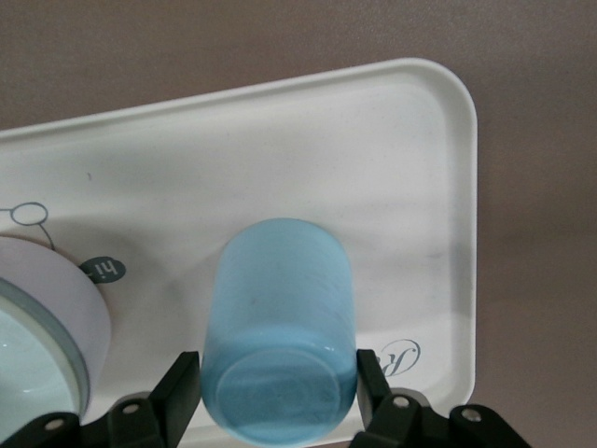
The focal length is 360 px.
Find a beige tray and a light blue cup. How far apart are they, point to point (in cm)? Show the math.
Beige tray: at (308, 131), depth ≈ 17.4 cm
Light blue cup: at (281, 327), depth ≈ 12.6 cm
Gap in the image plane ≈ 8.2 cm
Depth gap = 17.4 − 12.6 = 4.8 cm
Distance = √(gap in the image plane² + depth gap²) = √(8.2² + 4.8²) = 9.5 cm
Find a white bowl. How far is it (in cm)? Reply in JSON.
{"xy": [37, 346], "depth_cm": 14.6}
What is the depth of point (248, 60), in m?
0.163
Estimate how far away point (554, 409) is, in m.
0.246
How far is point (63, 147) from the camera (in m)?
0.173
